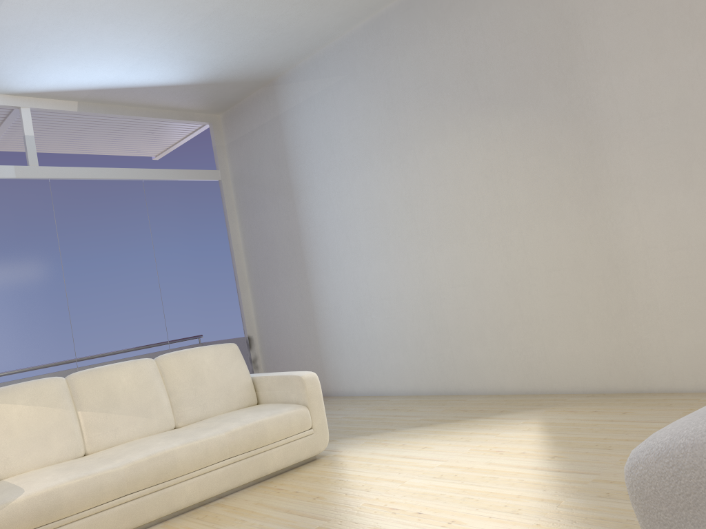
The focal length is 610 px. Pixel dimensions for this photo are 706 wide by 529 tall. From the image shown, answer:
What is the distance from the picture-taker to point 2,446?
3.29 m

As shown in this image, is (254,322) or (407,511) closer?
(407,511)

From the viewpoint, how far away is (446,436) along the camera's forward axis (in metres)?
4.03

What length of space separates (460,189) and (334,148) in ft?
5.33

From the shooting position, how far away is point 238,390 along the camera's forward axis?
4.32 m

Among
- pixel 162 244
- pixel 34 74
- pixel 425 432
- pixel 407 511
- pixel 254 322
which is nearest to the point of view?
pixel 407 511

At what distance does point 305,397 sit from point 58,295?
337 cm

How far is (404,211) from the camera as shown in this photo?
223 inches

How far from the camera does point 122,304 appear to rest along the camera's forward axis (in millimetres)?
6512

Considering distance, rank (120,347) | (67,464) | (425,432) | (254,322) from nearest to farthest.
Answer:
(67,464)
(425,432)
(120,347)
(254,322)

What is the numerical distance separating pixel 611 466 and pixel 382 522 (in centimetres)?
112

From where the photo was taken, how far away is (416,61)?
213 inches

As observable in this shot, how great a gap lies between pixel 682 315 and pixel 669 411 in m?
0.71

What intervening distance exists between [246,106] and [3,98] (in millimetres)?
2534

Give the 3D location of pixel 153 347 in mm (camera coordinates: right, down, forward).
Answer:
(-2177, 906, 6669)

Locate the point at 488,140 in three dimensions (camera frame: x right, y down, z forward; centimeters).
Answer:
(110, -101, 496)

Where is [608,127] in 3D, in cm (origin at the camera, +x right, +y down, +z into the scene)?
(178, -96, 426)

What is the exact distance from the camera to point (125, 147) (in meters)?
8.08

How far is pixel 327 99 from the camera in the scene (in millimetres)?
6282

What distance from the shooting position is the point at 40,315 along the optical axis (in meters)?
5.95

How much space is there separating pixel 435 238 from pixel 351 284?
1.20 meters

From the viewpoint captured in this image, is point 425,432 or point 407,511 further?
point 425,432

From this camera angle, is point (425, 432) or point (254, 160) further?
point (254, 160)
